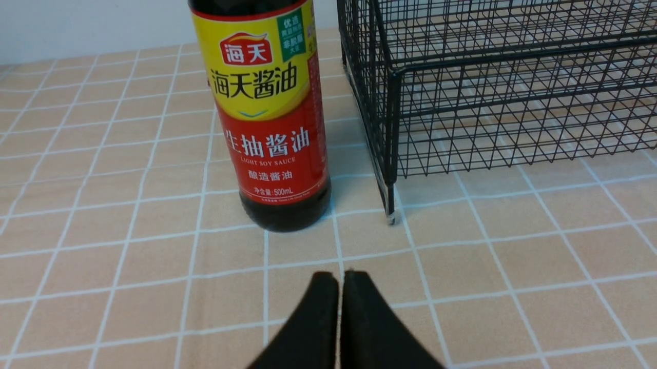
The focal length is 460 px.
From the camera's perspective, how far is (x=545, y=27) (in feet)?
1.738

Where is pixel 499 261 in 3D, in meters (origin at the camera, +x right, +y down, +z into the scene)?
(0.110, 0.046, 0.304)

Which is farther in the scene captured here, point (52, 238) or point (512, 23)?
point (512, 23)

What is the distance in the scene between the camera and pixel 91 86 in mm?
498

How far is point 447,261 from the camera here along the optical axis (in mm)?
306

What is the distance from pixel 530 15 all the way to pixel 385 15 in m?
0.167

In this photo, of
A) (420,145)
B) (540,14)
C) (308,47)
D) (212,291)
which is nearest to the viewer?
(308,47)

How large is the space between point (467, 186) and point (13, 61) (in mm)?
530

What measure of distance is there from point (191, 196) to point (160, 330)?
0.387 feet

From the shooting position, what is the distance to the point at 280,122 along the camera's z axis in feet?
0.875

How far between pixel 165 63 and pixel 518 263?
429mm

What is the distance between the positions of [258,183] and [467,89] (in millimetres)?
250

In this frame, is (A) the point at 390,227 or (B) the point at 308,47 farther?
(A) the point at 390,227

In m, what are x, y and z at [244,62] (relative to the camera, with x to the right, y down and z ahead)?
(-0.044, -0.065, 0.237)

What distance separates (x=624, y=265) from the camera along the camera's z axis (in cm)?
29.6

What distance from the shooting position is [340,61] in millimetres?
511

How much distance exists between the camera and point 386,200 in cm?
32.7

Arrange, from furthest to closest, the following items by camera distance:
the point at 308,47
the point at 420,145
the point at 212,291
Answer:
the point at 420,145 > the point at 212,291 > the point at 308,47

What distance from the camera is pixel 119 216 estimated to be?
35.3 cm

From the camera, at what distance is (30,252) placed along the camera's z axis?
1.086 ft

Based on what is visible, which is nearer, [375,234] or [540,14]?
[375,234]

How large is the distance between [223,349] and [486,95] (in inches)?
12.59

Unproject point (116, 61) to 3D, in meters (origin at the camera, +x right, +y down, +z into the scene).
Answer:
(-0.247, -0.149, 0.538)
